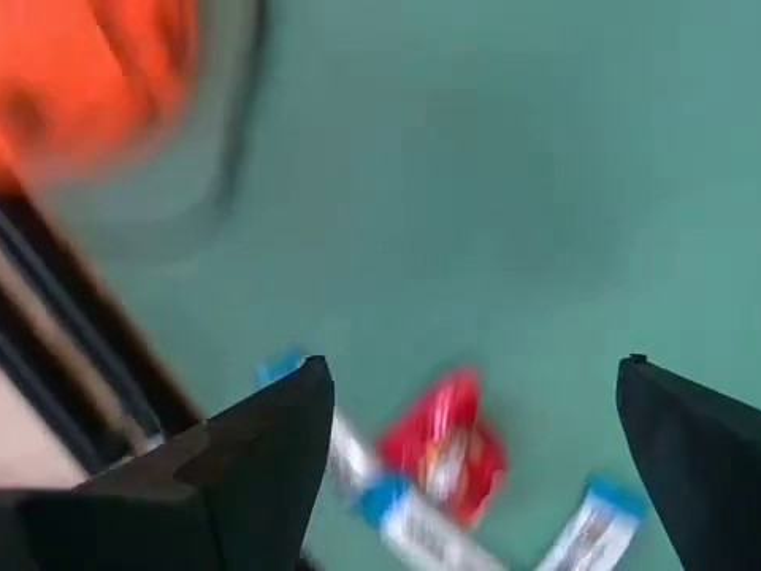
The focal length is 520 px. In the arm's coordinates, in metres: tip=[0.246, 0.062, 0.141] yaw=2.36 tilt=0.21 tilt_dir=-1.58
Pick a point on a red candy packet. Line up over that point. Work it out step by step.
Red candy packet: pixel (438, 446)
Spot straight below the gripper: (498, 268)
Error right in the picture ≈ -0.030 m
Error up in the picture ≈ -0.095 m
Picture right, in the arm's axes = (cos(yaw), sin(yaw)) = (cos(2.36), sin(2.36)) = (-0.710, 0.704)
Picture up, in the arm's axes = (-sin(yaw), cos(yaw)) = (-0.704, -0.710)
Move = error right · picture right + error up · picture up = -0.030 · (-0.710, 0.704) + (-0.095) · (-0.704, -0.710) = (0.088, 0.046) m
New position = tip + move = (0.246, 0.062) + (0.088, 0.046) = (0.334, 0.108) m
Distance to move = √(0.088² + 0.046²) = 0.099 m
Already lined up (within 0.02 m)? 0.099 ≥ 0.02, so no
